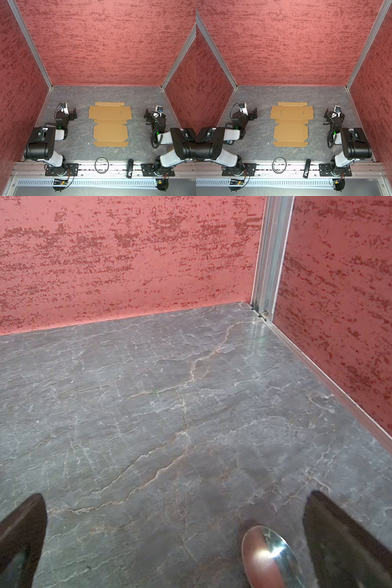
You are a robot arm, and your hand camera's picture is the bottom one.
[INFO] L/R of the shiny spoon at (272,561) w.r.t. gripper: right
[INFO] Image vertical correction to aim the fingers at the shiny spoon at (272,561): down
